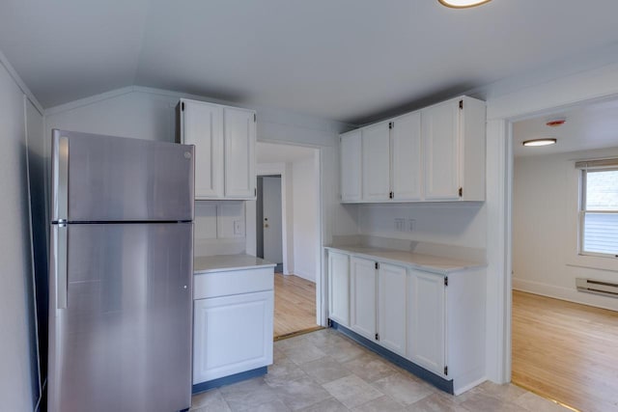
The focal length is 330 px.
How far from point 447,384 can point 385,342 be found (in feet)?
1.90

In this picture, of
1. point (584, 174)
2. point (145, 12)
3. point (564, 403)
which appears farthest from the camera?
point (584, 174)

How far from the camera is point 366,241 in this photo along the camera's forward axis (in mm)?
3723

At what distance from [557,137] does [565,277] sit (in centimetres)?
226

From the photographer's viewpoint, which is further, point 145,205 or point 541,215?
point 541,215

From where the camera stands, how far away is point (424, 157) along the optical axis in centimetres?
266

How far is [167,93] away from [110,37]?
992 millimetres

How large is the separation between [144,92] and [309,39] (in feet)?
4.83

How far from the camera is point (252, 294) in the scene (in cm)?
248

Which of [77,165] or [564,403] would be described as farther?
[564,403]

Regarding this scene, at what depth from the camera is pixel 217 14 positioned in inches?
63.2

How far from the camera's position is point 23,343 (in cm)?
169

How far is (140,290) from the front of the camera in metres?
1.87

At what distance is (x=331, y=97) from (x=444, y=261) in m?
1.63

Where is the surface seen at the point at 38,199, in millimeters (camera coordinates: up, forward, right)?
(43, 2148, -1743)

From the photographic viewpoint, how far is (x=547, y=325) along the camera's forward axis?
12.3ft

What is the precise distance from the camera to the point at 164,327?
195 cm

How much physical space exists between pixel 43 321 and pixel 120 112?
1.53 metres

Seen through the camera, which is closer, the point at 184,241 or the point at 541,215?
the point at 184,241

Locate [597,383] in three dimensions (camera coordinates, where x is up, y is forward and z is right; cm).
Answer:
(-134, 251, 217)

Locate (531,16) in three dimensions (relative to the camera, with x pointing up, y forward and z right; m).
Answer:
(0.91, 1.61, 1.07)

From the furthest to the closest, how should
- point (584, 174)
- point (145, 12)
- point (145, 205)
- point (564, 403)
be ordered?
point (584, 174), point (564, 403), point (145, 205), point (145, 12)

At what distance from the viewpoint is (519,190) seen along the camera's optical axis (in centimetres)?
538
